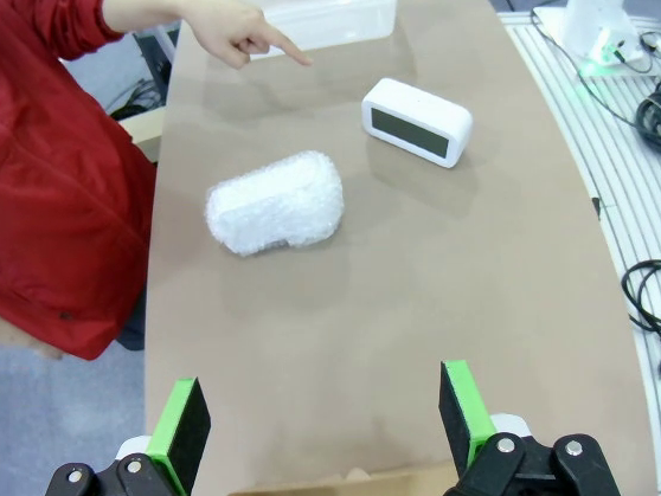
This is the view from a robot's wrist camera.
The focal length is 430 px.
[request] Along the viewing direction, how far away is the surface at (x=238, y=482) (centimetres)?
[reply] I'd say 42.0 cm.
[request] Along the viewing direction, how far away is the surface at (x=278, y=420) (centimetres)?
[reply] I'd say 44.4 cm.
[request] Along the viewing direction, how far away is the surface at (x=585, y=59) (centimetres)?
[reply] I'd say 75.5 cm.
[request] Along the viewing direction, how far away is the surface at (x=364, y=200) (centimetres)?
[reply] I'd say 54.0 cm.
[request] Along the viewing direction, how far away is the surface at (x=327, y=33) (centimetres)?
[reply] I'd say 63.0 cm.
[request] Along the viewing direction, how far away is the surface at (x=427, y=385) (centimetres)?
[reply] I'd say 44.0 cm.
